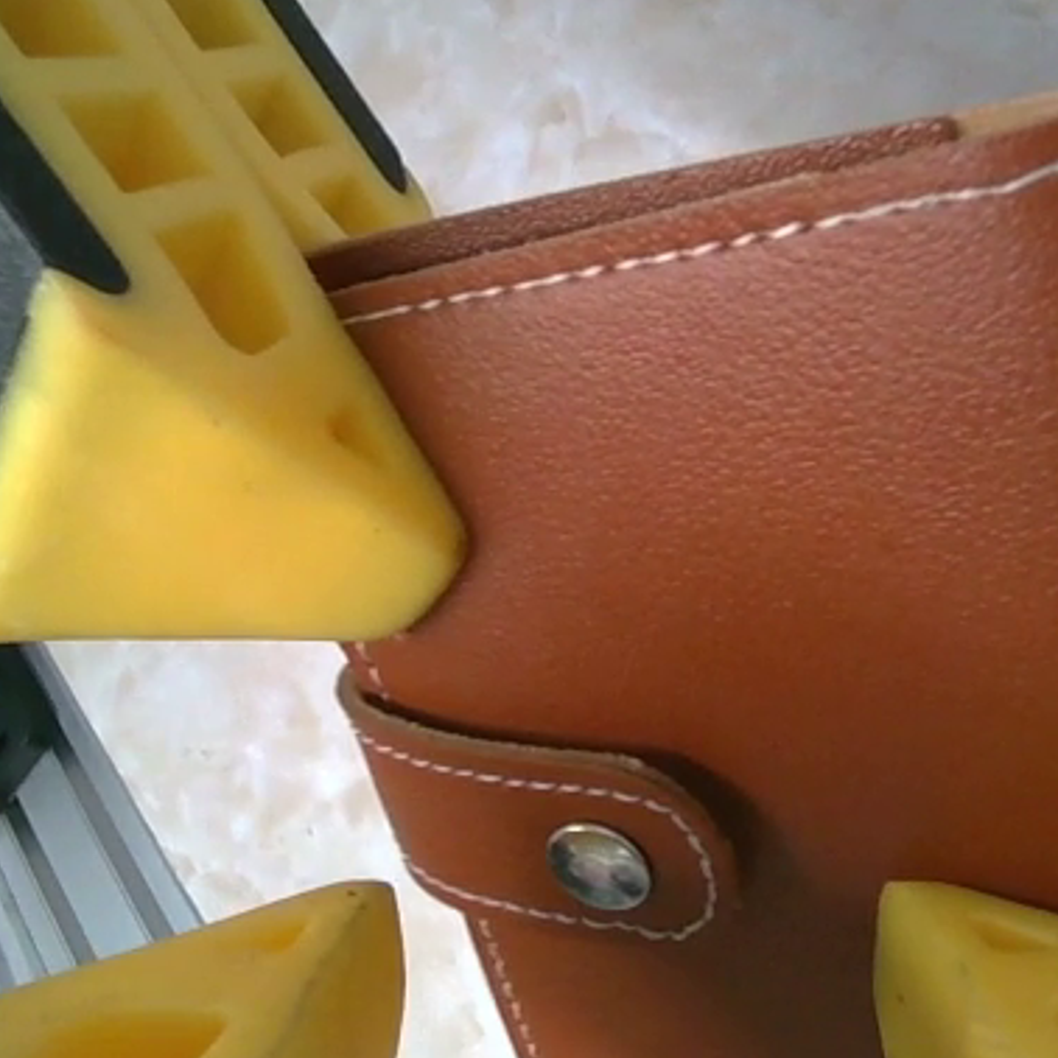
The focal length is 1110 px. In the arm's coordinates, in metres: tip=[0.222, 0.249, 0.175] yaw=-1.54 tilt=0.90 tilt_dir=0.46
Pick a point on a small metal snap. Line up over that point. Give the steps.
Small metal snap: pixel (600, 869)
Going straight down, the gripper lands at: (660, 933)
Offset right in the image ≈ -0.005 m
Offset up in the image ≈ 0.006 m
Image right, in the arm's axes = (cos(yaw), sin(yaw)) = (cos(-1.54), sin(-1.54)) = (0.031, -1.000)
Image up, in the arm's axes = (-sin(yaw), cos(yaw)) = (1.000, 0.031)
Move = offset right × image right + offset up × image up = -0.005 × (0.031, -1.000) + 0.006 × (1.000, 0.031) = (0.006, 0.005) m
Target = tip + move = (0.222, 0.249) + (0.006, 0.005) = (0.228, 0.254) m
Length of the move = √(0.006² + 0.005²) = 0.008 m
Lined up before moving (within 0.02 m)? 0.008 < 0.02, so yes
